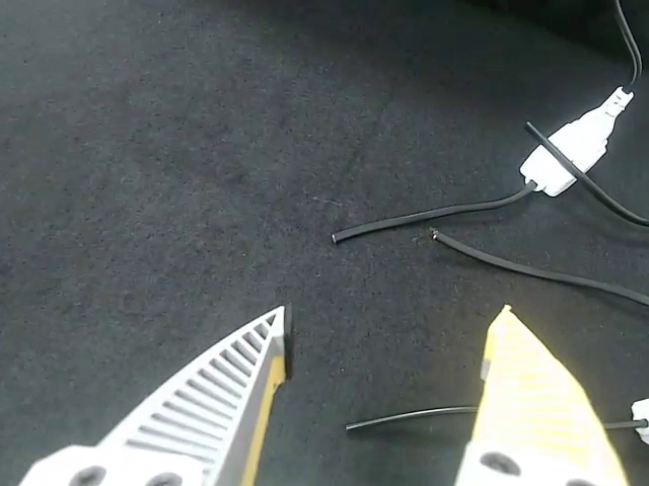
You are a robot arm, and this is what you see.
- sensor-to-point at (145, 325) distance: 8.1 inches
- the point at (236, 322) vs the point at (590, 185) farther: The point at (590, 185)
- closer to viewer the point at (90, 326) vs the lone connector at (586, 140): The point at (90, 326)
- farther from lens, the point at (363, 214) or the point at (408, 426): The point at (363, 214)
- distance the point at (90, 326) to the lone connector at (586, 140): 11.2 inches
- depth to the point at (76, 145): 9.8 inches
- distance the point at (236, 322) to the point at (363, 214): 3.6 inches
